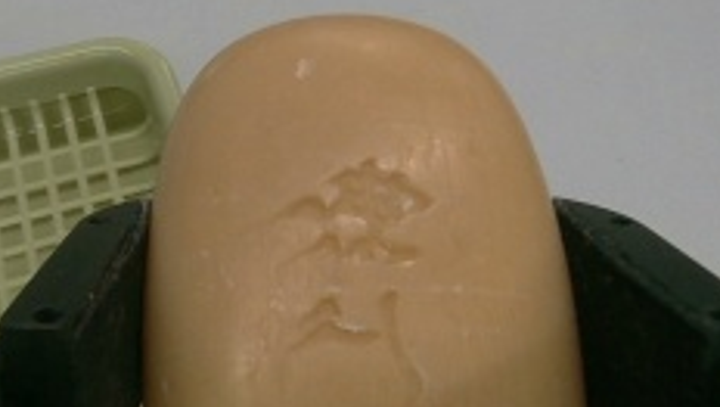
Which is closer to where the photo was taken from, the surface at (190, 386) or the surface at (327, 1)?
Answer:
the surface at (190, 386)
is the pale green dish behind the surface at (389, 7) depth-wise
Answer:
no
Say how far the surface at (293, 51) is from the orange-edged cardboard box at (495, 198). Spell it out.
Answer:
not in frame
